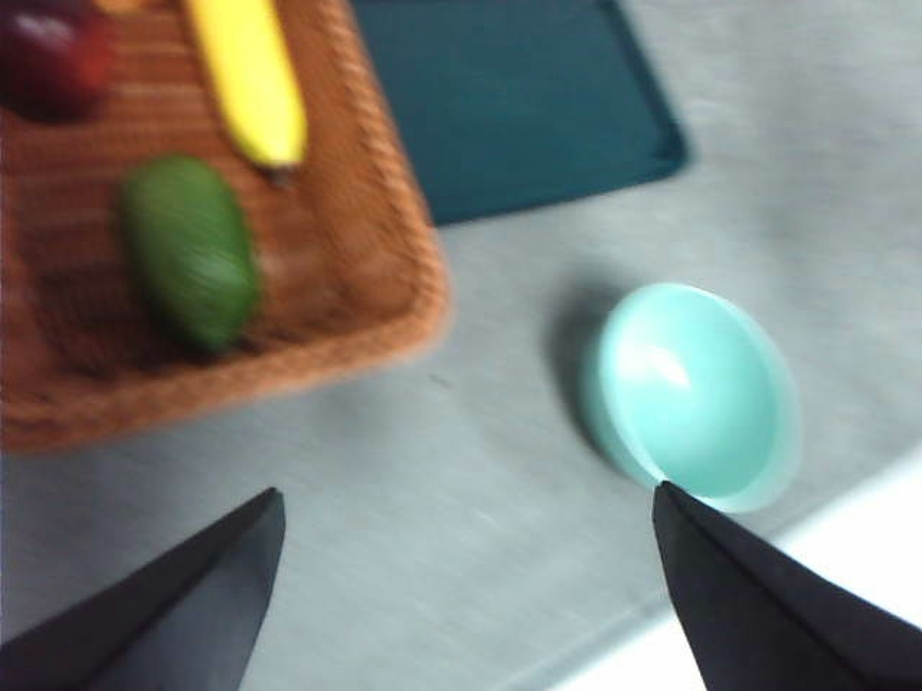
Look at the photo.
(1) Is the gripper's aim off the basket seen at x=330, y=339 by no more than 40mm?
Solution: No.
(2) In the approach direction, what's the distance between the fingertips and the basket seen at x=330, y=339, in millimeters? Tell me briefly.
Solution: The basket seen at x=330, y=339 is 164mm ahead.
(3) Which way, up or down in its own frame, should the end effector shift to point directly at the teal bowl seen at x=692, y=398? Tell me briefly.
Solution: Shift down.
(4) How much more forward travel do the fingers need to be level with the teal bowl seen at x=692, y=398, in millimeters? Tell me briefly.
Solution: Around 266mm to go.
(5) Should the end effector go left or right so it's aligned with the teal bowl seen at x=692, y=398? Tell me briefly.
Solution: Right, that's it.
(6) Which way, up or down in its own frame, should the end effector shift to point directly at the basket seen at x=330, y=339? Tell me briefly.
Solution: Move the gripper down.
